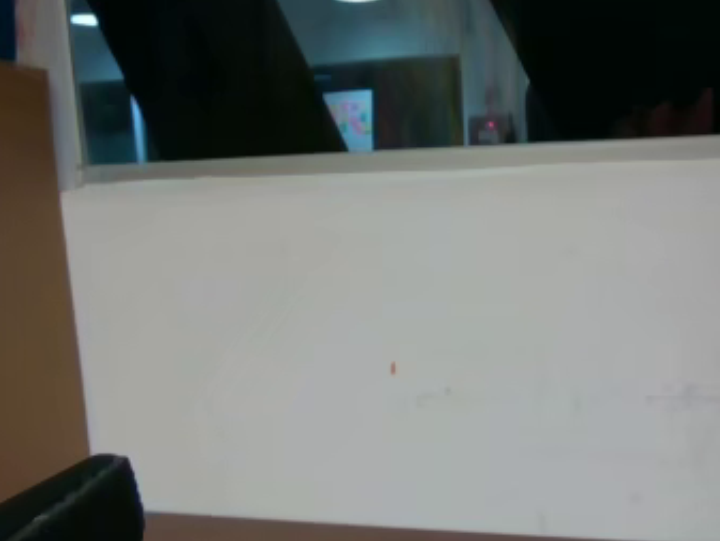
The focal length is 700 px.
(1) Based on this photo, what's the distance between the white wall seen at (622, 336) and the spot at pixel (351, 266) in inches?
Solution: 10.4
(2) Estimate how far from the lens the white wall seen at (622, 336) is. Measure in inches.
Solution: 23.9
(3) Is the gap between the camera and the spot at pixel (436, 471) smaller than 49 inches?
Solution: yes
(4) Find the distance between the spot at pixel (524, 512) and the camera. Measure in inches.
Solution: 26.3
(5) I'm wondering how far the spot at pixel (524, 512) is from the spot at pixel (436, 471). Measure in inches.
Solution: 3.7
